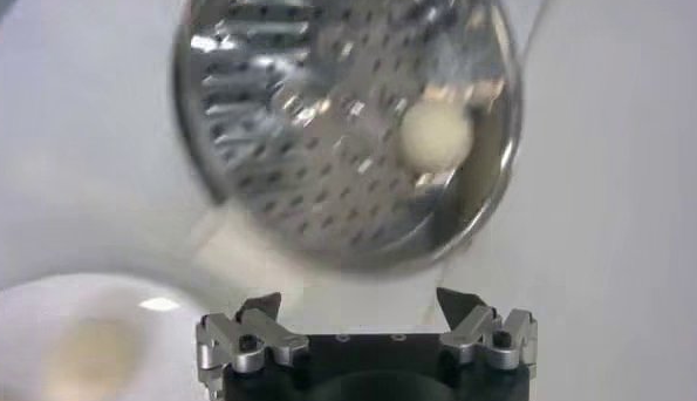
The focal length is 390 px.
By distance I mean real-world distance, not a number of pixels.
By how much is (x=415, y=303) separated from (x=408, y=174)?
0.242 meters

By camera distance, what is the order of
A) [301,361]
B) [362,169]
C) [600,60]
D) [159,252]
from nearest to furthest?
[301,361] → [362,169] → [159,252] → [600,60]

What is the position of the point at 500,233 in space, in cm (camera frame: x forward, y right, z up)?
(57.8, 22.8, -5.0)

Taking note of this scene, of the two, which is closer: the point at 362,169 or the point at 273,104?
the point at 273,104

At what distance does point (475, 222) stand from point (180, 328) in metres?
0.321

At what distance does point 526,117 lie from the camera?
0.618 meters

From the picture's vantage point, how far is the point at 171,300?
1.298ft

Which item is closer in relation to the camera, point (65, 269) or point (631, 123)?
point (65, 269)

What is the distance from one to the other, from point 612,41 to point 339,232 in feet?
1.677

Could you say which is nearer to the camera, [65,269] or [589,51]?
[65,269]

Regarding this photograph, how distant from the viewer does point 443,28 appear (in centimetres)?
41.1

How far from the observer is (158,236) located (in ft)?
1.352

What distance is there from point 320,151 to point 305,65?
7.8cm

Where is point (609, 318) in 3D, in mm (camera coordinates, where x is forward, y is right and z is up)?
(589, 402, -181)

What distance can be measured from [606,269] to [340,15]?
53.3 centimetres

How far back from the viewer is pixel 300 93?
0.343m

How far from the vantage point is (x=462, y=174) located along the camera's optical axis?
0.383 meters

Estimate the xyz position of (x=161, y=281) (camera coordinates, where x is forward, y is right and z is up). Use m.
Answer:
(0.408, -0.201, -0.087)

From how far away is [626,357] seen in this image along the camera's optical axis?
23.72 inches

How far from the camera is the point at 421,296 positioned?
56.3cm

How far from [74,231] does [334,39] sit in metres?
0.317

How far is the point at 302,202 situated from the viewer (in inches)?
13.45

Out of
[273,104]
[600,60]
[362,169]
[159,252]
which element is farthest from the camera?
[600,60]
